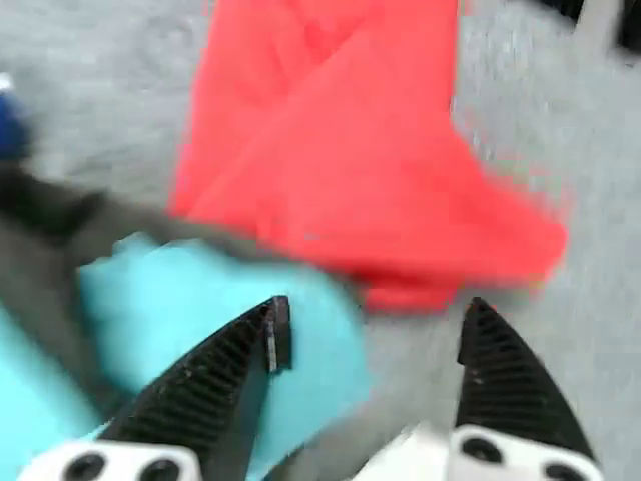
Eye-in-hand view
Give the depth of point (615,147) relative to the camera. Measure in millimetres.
256 mm
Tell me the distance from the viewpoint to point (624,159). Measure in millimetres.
256 mm
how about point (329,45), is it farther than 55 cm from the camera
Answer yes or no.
no
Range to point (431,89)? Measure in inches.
9.1 in
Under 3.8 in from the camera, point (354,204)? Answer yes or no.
no
